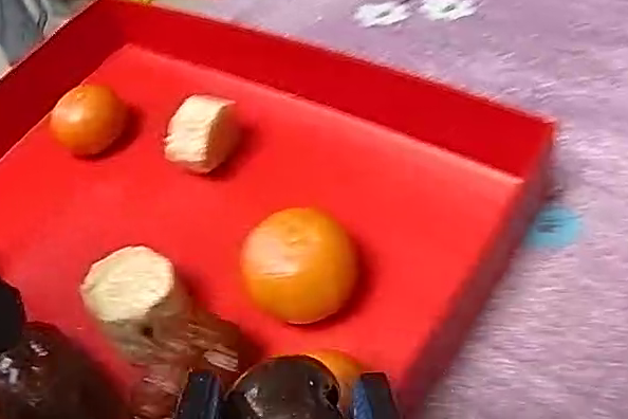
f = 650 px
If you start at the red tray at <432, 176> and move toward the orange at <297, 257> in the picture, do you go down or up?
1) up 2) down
2
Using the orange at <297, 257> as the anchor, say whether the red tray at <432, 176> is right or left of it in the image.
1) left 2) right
2
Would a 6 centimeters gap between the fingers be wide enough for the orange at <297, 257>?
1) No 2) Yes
2
